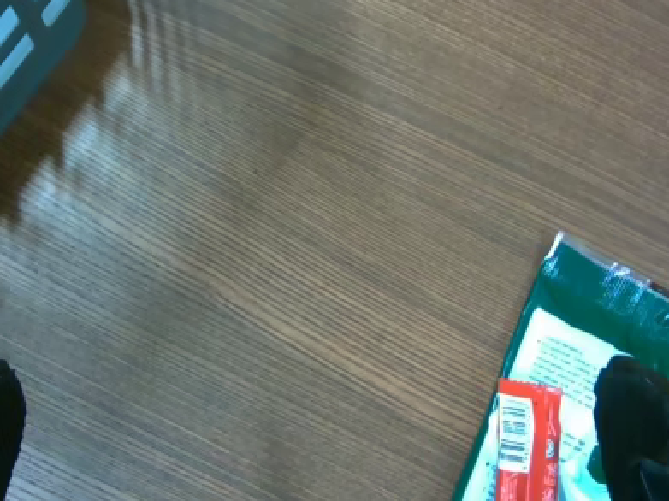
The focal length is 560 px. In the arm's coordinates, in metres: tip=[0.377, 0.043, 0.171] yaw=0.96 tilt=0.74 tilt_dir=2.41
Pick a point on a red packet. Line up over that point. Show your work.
Red packet: pixel (529, 431)
Going straight down, the gripper lands at: (270, 366)
Gap right in the image ~ 0.129 m
Gap up in the image ~ -0.031 m
Image right, in the arm's axes = (cos(yaw), sin(yaw)) = (cos(0.96), sin(0.96)) = (0.574, 0.819)
Image up, in the arm's axes = (-sin(yaw), cos(yaw)) = (-0.819, 0.574)
Move = gap right * image right + gap up * image up = 0.129 * (0.574, 0.819) + (-0.031) * (-0.819, 0.574) = (0.099, 0.088) m
Goal = tip + move = (0.377, 0.043) + (0.099, 0.088) = (0.476, 0.131) m
Length of the move = sqrt(0.099**2 + 0.088**2) = 0.132 m
Lined up to begin with (within 0.02 m)? 0.132 >= 0.02, so no
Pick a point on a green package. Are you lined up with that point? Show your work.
Green package: pixel (597, 313)
Going straight down, the gripper lands at: (270, 366)
Gap right in the image ~ 0.173 m
Gap up in the image ~ 0.027 m
Image right, in the arm's axes = (cos(yaw), sin(yaw)) = (cos(0.96), sin(0.96)) = (0.574, 0.819)
Image up, in the arm's axes = (-sin(yaw), cos(yaw)) = (-0.819, 0.574)
Move = gap right * image right + gap up * image up = 0.173 * (0.574, 0.819) + 0.027 * (-0.819, 0.574) = (0.077, 0.157) m
Goal = tip + move = (0.377, 0.043) + (0.077, 0.157) = (0.454, 0.200) m
Length of the move = sqrt(0.077**2 + 0.157**2) = 0.175 m
Lined up (within 0.02 m)? 0.175 >= 0.02, so no
